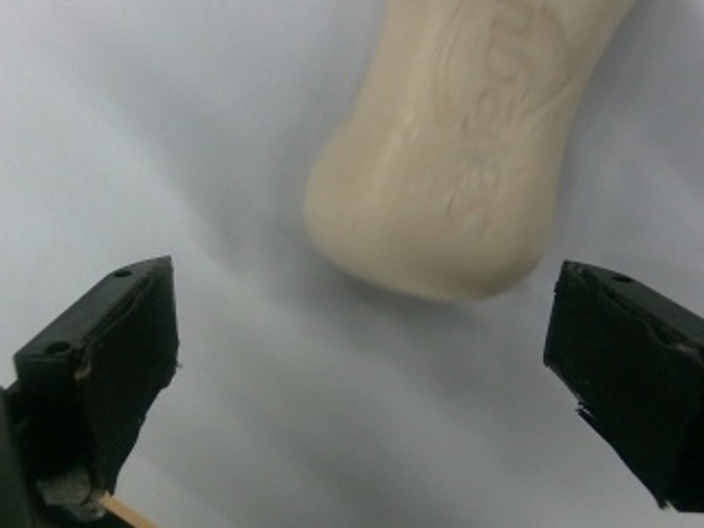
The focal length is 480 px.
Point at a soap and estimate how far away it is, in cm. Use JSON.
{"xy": [458, 141], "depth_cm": 8.5}
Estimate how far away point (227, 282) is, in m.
0.133
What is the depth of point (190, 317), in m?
0.138
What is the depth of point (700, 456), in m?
0.063
